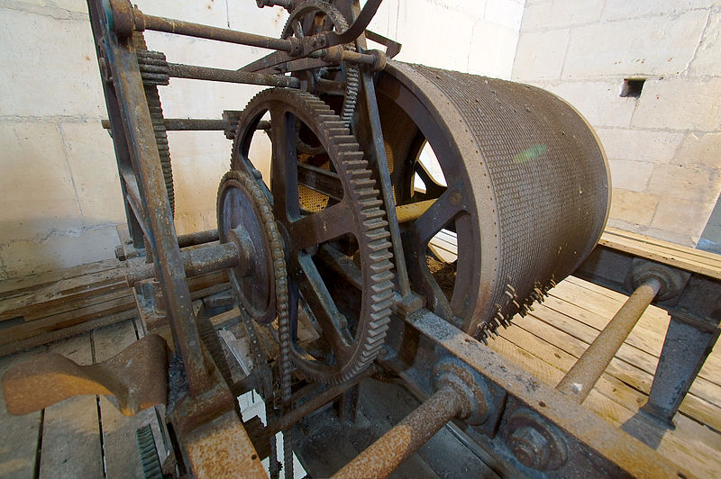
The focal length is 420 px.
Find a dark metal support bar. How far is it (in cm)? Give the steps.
Position in the image: (154, 203)
Endpoints: (92, 3), (200, 392)
Apparent span = sqrt((200 - 92)^2 + (392 - 3)^2) = 404 px
Real span: about 111.9 cm
Depth = focal length * real span / apparent span = 420 * 111.9 / 404 = 116.3 cm
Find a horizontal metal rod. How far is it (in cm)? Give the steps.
Position in the image: (208, 32)
Endpoints: (136, 20), (293, 47)
Apparent span = sqrt((293 - 136)^2 + (47 - 20)^2) = 159 px
Real span: about 46.2 cm
Depth = focal length * real span / apparent span = 420 * 46.2 / 159 = 122.0 cm
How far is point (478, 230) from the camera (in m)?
1.332
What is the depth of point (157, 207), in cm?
115.1
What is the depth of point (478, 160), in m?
1.354
